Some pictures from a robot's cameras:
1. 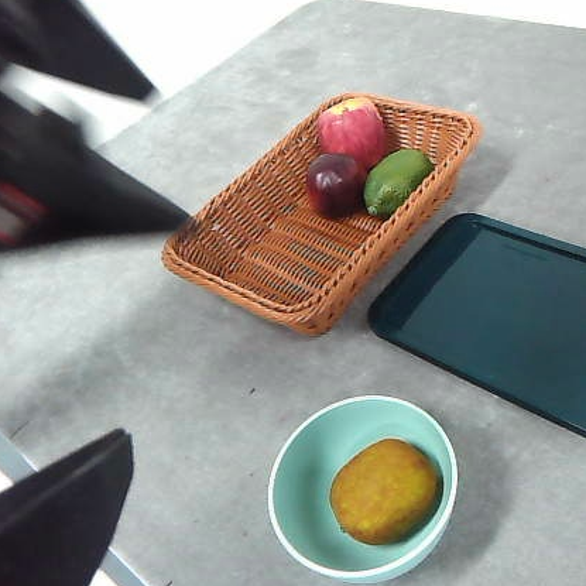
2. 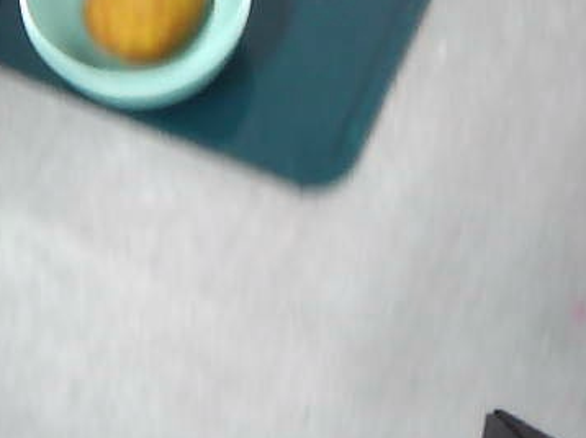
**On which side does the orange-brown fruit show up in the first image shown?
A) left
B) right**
B

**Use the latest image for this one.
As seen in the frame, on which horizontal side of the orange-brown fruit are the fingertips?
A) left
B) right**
B

